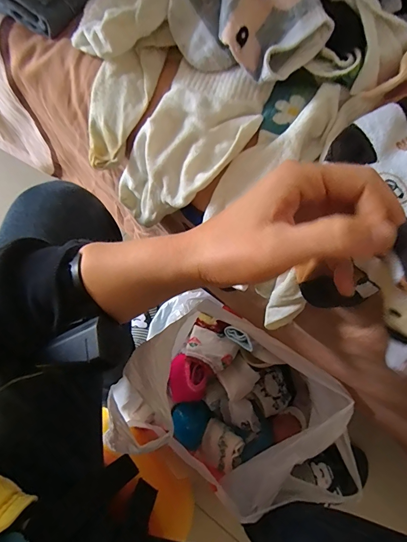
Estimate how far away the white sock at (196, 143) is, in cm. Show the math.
Endpoints: (238, 66), (142, 224)
Real size: about 17.7 cm
Size in pixels = sqrt((238 - 142)^2 + (224 - 66)^2) = 185 px
Focal length: about 340 px
Depth = focal length * real size / size in pixels = 340 * 17.7 / 185 = 32.5 cm
